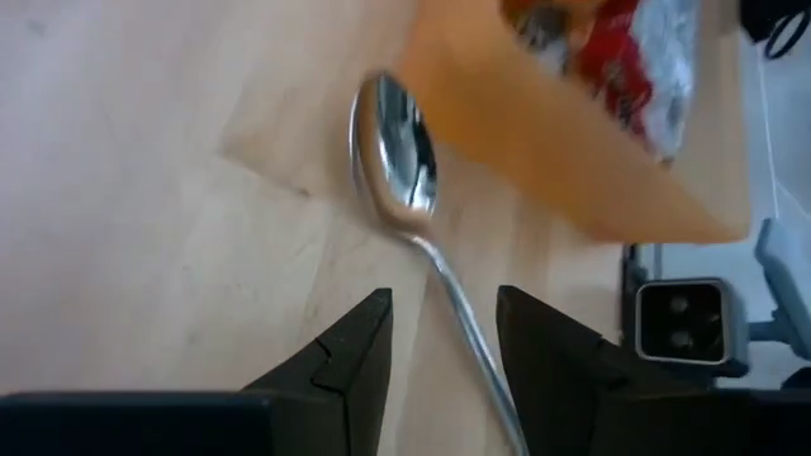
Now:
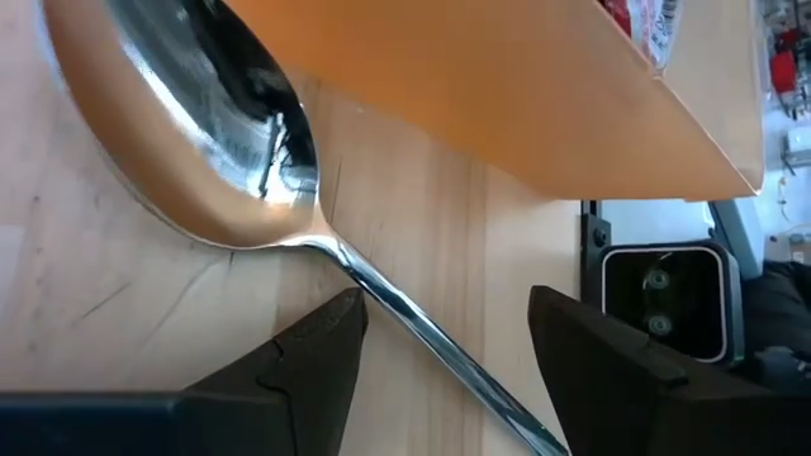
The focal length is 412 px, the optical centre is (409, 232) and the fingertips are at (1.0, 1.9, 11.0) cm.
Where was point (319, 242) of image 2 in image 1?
[426, 246]
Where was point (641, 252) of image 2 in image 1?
[665, 285]
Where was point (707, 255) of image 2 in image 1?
[712, 287]
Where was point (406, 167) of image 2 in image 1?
[499, 209]
